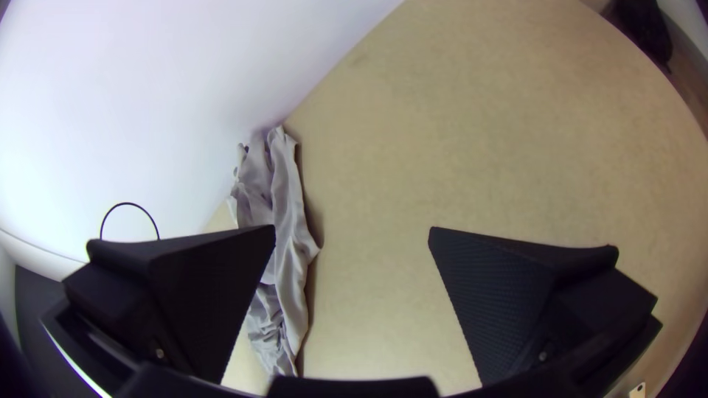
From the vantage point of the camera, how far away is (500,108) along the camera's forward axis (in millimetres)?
236

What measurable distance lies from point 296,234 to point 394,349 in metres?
0.209

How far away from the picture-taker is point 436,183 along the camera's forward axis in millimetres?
268

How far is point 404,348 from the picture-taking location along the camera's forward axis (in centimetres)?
23.4

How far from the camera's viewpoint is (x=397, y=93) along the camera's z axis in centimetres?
33.2

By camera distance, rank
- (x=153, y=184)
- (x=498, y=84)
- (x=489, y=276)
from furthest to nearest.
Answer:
1. (x=153, y=184)
2. (x=498, y=84)
3. (x=489, y=276)

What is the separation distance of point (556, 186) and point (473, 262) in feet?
0.614

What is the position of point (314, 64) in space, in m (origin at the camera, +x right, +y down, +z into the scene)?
(-0.074, -0.202, 0.462)

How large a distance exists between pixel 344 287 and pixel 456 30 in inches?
14.99

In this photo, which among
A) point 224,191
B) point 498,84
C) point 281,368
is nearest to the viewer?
point 498,84

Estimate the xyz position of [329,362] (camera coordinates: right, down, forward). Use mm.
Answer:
(-34, 286, 290)

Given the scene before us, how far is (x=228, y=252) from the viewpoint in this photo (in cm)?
7.1

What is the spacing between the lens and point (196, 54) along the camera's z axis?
1.139 ft

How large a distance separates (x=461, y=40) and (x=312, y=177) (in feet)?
0.993

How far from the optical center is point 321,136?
0.413m

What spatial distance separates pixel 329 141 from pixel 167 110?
0.337 metres

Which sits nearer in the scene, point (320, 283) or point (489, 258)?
point (489, 258)

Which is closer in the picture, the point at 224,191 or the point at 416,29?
the point at 416,29

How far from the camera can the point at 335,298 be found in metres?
0.315

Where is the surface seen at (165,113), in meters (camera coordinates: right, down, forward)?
(-0.374, -0.109, 0.397)

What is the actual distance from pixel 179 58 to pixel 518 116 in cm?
50.7

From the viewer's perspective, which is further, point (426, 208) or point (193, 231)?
point (193, 231)

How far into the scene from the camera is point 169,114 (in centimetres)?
40.4
